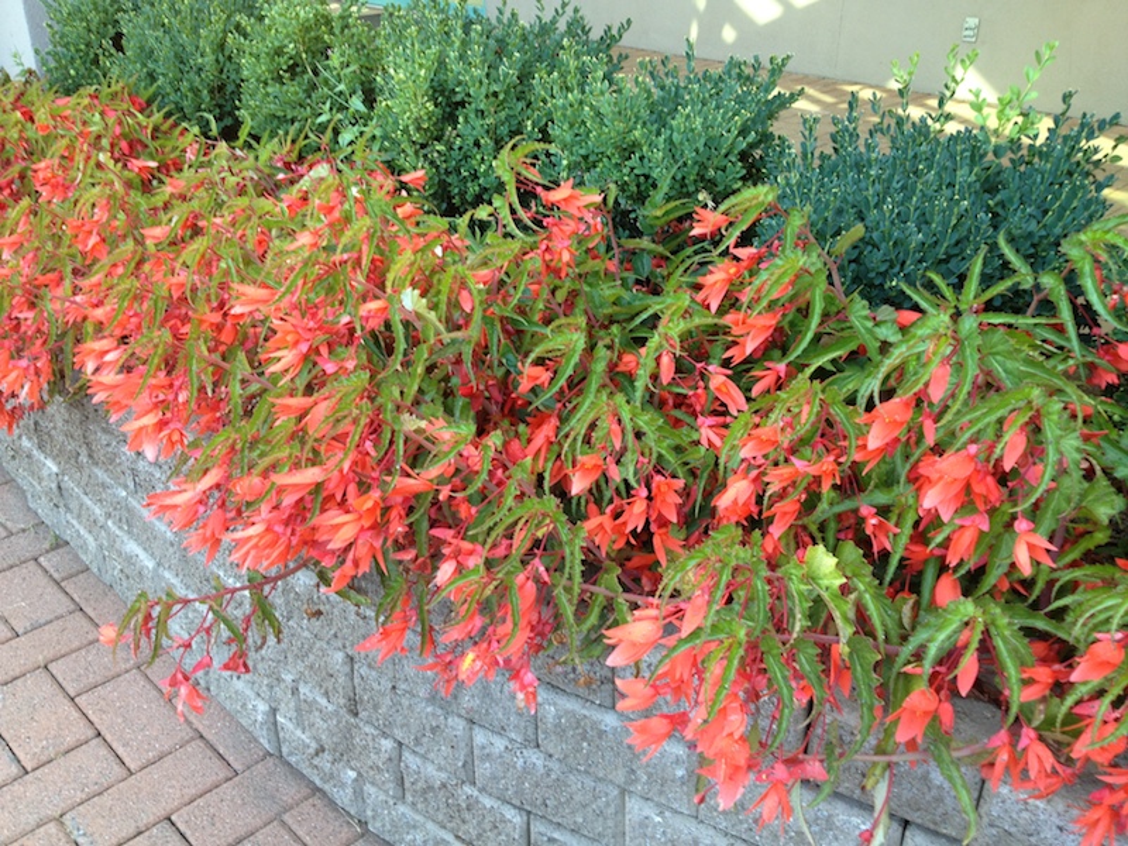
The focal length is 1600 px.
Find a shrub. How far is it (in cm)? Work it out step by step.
Position in the image: (946, 186)
Edges: (786, 203), (1110, 175)
Apparent size = sqrt((1110 - 786)**2 + (203 - 175)**2) = 325 px
Real size ~ 46.4 cm
Distance = focal length * real size / apparent size = 1600 * 46.4 / 325 = 228.4 cm
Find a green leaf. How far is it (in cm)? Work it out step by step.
Position in the image: (1007, 650)
Edges: (994, 601), (1017, 715)
Apparent size = sqrt((1017 - 994)**2 + (715 - 601)**2) = 116 px
Real size ~ 12.4 cm
Distance = focal length * real size / apparent size = 1600 * 12.4 / 116 = 171.0 cm
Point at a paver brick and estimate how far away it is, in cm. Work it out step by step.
Position in the image: (136, 719)
Edges: (92, 690), (175, 749)
Apparent size = sqrt((175 - 92)**2 + (749 - 690)**2) = 102 px
Real size ~ 17.9 cm
Distance = focal length * real size / apparent size = 1600 * 17.9 / 102 = 280.8 cm
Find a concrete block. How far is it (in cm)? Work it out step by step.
Position in the image: (612, 752)
Edges: (537, 709), (693, 793)
Apparent size = sqrt((693 - 537)**2 + (793 - 709)**2) = 177 px
Real size ~ 23.4 cm
Distance = focal length * real size / apparent size = 1600 * 23.4 / 177 = 211.5 cm
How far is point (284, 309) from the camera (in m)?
2.081
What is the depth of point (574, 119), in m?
2.613
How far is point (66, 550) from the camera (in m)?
3.338
